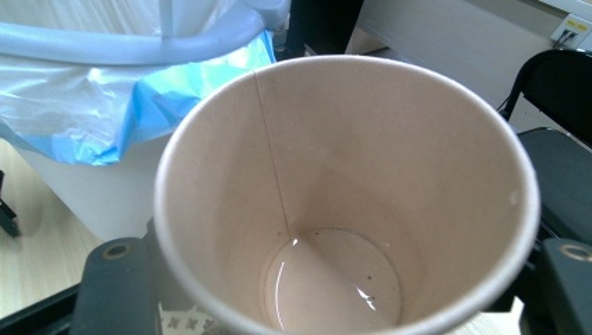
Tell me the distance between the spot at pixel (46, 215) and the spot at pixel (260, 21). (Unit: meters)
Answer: 0.339 m
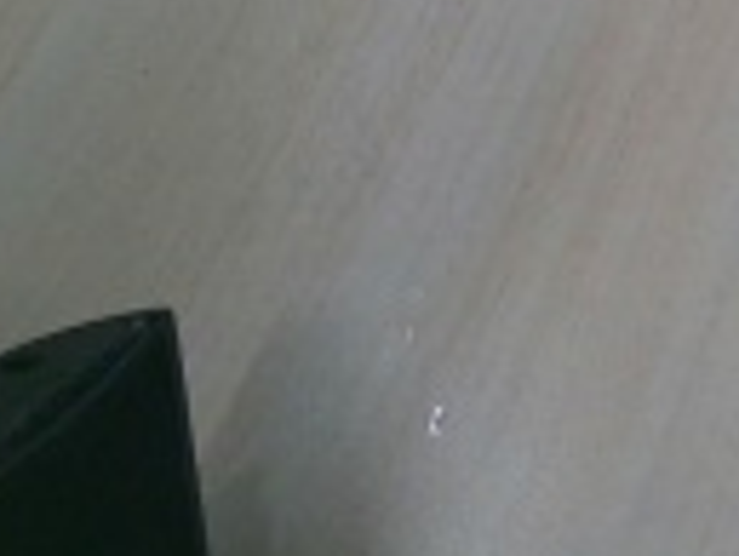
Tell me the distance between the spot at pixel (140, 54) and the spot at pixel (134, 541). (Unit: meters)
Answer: 0.059 m
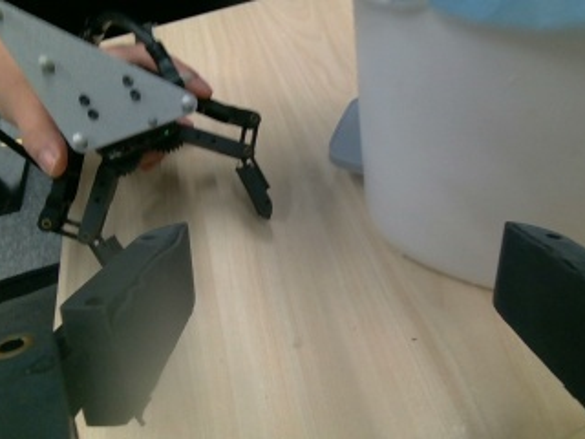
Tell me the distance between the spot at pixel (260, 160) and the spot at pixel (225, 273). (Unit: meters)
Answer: 0.102 m
